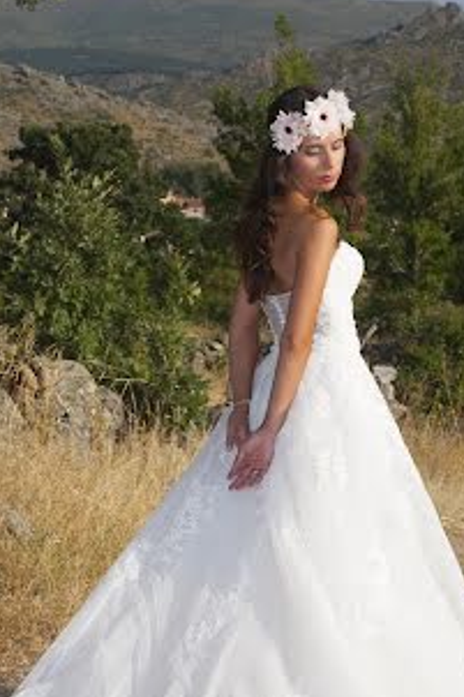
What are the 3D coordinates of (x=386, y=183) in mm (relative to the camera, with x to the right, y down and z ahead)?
(2498, -2664, 24186)

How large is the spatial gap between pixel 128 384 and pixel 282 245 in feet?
29.2

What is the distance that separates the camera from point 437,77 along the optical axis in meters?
24.0

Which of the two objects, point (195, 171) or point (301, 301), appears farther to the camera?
point (195, 171)

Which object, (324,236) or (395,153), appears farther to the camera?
(395,153)

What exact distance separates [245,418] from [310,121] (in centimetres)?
104

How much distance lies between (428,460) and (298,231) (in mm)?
9639

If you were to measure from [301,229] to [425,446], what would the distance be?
10139 millimetres

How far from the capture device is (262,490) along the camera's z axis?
16.3 feet

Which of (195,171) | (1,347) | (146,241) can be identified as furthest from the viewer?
(195,171)

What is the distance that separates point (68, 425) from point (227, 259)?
15.0 metres

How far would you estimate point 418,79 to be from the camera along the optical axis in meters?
23.6

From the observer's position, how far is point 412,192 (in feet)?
77.6

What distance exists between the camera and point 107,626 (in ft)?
16.5

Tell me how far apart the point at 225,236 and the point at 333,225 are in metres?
21.4

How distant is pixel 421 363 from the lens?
58.6 ft

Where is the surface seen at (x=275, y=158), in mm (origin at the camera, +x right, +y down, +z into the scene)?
(150, -651, 5133)

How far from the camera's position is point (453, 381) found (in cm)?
1754

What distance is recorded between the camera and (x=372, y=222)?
24011mm

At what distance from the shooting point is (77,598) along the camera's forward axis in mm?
7561

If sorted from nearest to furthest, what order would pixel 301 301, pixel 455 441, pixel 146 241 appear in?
pixel 301 301, pixel 455 441, pixel 146 241

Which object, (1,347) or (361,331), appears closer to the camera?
(1,347)

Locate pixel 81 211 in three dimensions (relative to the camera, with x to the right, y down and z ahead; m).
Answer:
(-1.41, -1.29, 14.18)
